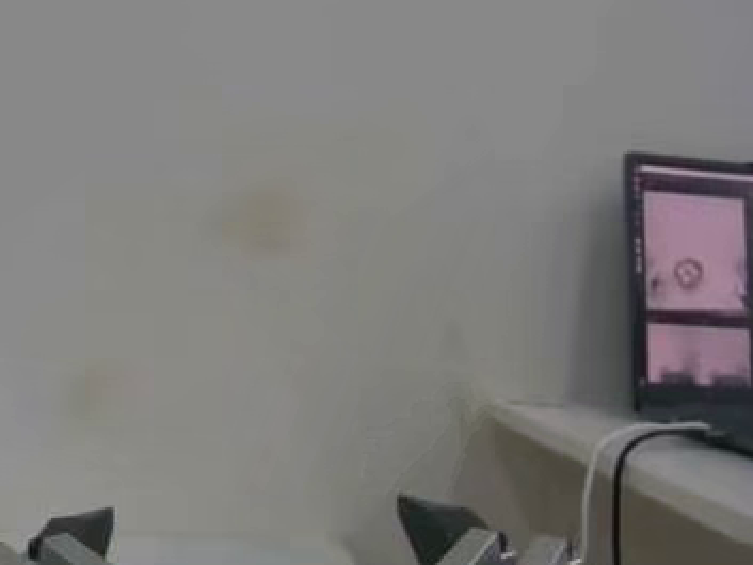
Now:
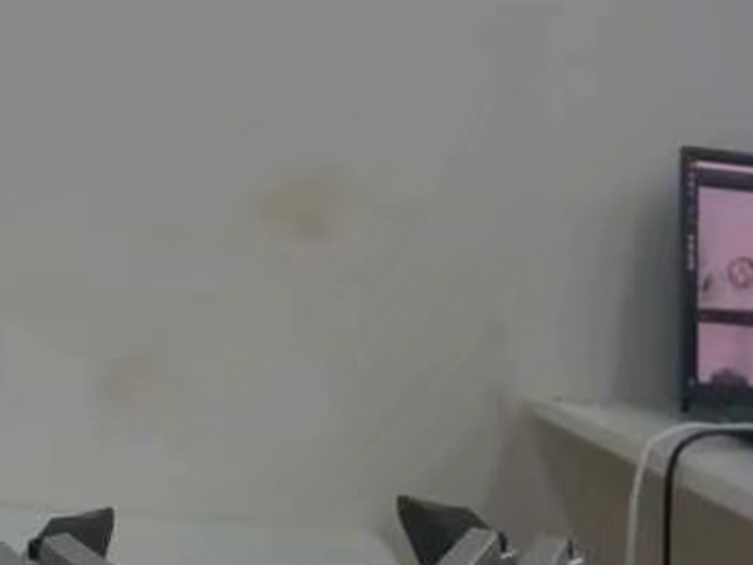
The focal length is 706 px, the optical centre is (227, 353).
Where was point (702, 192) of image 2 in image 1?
[647, 196]
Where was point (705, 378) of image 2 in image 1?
[654, 377]
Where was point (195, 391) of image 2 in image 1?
[155, 405]
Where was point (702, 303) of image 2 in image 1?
[651, 304]
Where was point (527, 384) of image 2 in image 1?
[485, 389]
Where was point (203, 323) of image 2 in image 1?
[161, 337]
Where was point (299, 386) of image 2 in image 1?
[259, 398]
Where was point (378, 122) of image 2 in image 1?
[329, 133]
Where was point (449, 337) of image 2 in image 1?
[406, 345]
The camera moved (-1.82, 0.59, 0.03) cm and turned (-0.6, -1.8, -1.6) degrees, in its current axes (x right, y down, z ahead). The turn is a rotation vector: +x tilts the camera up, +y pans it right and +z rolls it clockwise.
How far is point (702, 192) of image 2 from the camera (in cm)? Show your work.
Match in image 1: (647, 196)
Lens distortion: small
With the camera's turn undone = (647, 196) rotated by (0.6, 1.8, 1.6) degrees = (683, 197)
Shift in x = 683 − 702 = -19 px
Pixels from centre = 683 − 227 = 456 px
Depth = (focal length × move right − pixels from centre × move ahead) / shift = (706 × (-1.82) − 456 × 0.03) / (-19) = (-1284.92 − 13.68) / (-19) = -1298.6 / (-19) = 68.3 cm
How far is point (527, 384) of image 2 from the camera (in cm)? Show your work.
Match in image 1: (485, 389)
Lens distortion: small
With the camera's turn undone = (485, 389) rotated by (0.6, 1.8, 1.6) degrees = (509, 390)
Shift in x = 509 − 527 = -18 px
Pixels from centre = 509 − 227 = 282 px
Depth = (focal length × move right − pixels from centre × move ahead) / shift = (706 × (-1.82) − 282 × 0.03) / (-18) = (-1284.92 − 8.46) / (-18) = -1293.38 / (-18) = 71.9 cm
